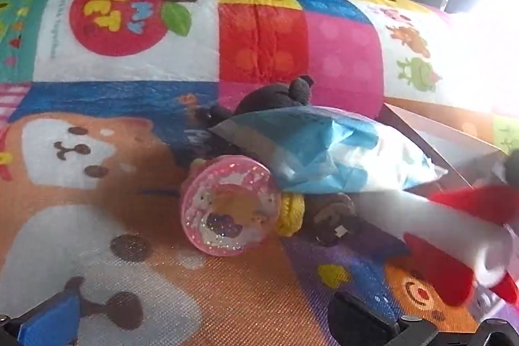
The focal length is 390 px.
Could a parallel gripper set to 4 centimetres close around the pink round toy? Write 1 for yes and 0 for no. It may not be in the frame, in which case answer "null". 0
